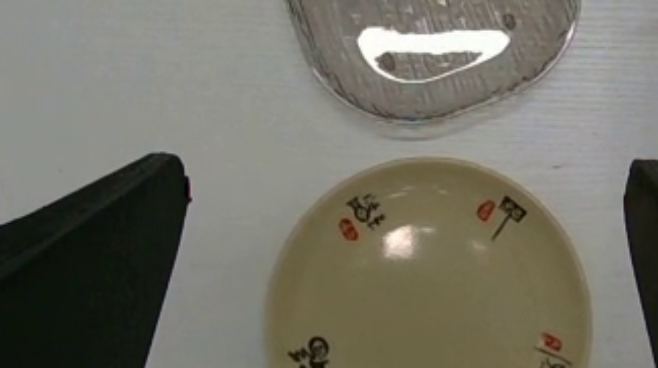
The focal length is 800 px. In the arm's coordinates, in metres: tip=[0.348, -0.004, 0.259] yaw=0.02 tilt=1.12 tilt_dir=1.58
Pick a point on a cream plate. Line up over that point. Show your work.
Cream plate: pixel (428, 326)
Going straight down, the gripper lands at: (413, 239)
Gap right in the image ≈ 0.008 m
Gap up in the image ≈ -0.041 m
Image right, in the arm's axes = (cos(yaw), sin(yaw)) = (cos(0.02), sin(0.02)) = (1.000, 0.020)
Image up, in the arm's axes = (-sin(yaw), cos(yaw)) = (-0.020, 1.000)
Move = gap right · image right + gap up · image up = 0.008 · (1.000, 0.020) + (-0.041) · (-0.020, 1.000) = (0.009, -0.041) m
New position = tip + move = (0.348, -0.004) + (0.009, -0.041) = (0.357, -0.045) m
Length of the move = √(0.009² + (-0.041)²) = 0.042 m
Already lined up (within 0.02 m)? 0.042 ≥ 0.02, so no
